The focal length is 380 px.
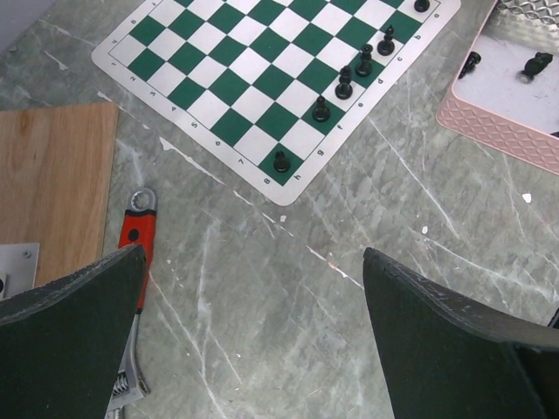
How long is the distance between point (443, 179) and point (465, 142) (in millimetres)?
49

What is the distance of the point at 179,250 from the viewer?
39.6cm

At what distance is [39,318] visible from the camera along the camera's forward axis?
3.15 inches

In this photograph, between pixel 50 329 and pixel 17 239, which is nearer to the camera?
pixel 50 329

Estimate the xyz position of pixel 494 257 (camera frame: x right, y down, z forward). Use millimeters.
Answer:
(207, 46, 367)

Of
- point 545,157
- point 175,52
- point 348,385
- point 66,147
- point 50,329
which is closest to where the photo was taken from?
point 50,329

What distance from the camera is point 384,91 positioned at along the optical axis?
42.8cm

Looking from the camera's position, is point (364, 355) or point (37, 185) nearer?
point (364, 355)

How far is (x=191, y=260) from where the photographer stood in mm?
392

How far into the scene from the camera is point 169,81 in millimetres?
458

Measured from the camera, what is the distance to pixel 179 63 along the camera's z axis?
1.522 ft

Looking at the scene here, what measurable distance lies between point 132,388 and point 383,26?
47.9 centimetres

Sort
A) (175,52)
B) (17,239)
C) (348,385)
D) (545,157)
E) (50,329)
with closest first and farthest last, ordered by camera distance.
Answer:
(50,329)
(348,385)
(545,157)
(17,239)
(175,52)

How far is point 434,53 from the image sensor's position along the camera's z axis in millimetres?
437

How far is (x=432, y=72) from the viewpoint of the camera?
0.43 m

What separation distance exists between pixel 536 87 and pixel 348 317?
1.046 ft

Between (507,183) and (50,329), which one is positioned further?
(507,183)

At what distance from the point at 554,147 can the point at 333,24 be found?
0.903ft

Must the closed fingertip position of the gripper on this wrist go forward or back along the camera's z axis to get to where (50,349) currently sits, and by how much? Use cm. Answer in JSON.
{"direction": "back", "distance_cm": 6.6}

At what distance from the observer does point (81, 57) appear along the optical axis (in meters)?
0.48

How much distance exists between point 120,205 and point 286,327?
22.6 cm

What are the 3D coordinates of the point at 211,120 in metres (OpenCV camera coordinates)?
(-0.079, -0.103, 0.436)

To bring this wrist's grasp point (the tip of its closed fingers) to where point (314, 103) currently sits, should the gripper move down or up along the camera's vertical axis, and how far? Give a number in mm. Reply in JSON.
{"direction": "up", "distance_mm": 139}

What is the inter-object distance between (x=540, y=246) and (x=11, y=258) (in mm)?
539

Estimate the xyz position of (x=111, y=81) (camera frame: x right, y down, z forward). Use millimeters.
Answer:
(-211, -161, 466)

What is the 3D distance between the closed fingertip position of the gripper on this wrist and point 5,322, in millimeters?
88

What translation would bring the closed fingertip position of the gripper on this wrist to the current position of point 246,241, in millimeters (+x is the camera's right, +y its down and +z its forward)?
(-24, 15, 244)
